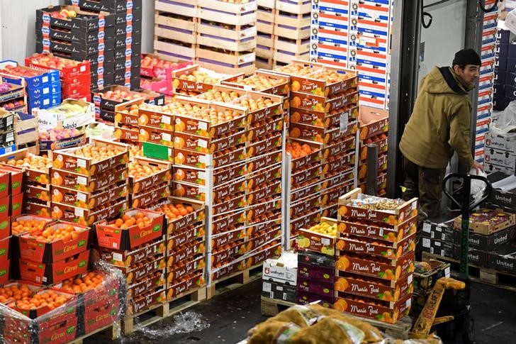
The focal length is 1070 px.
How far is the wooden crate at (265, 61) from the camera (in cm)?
1739.1
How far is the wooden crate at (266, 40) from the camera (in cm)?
1710.9
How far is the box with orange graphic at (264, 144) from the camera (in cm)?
1150.0
